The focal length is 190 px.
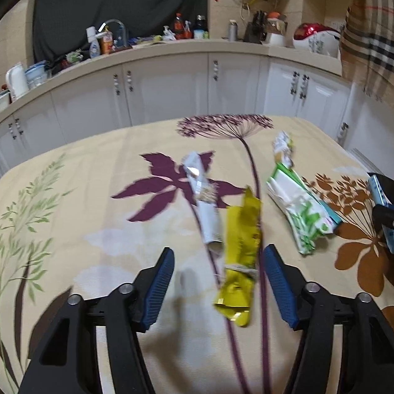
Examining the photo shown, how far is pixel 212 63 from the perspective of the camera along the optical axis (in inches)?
31.88

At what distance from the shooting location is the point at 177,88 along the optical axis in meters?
0.88

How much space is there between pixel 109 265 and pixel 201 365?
10.3 centimetres

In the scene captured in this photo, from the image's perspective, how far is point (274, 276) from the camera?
0.09 m

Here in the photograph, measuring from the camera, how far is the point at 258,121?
0.31m

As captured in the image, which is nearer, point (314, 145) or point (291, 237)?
point (291, 237)

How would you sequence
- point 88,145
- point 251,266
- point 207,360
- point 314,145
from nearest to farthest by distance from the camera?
point 207,360 → point 251,266 → point 314,145 → point 88,145

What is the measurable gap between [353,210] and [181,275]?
0.19 m

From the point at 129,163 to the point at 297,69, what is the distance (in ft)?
2.82

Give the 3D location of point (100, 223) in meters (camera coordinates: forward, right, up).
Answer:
(0.168, -0.095, -0.025)

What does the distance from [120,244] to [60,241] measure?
75mm

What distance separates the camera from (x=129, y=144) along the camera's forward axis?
27.6 cm

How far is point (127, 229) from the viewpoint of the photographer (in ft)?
0.53

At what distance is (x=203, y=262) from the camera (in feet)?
0.45

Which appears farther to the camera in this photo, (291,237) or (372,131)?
(372,131)

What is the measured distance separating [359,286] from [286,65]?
0.98 meters

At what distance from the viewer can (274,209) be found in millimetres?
167

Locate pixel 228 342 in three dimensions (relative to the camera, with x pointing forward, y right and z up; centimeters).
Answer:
(9.3, 1.7, -9.2)

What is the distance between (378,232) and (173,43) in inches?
39.47

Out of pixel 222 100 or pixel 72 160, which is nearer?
pixel 72 160

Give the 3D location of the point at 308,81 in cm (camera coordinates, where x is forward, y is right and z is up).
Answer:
(60.3, 45.8, 50.7)

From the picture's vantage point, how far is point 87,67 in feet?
2.17

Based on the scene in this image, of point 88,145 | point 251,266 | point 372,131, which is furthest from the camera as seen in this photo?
point 372,131
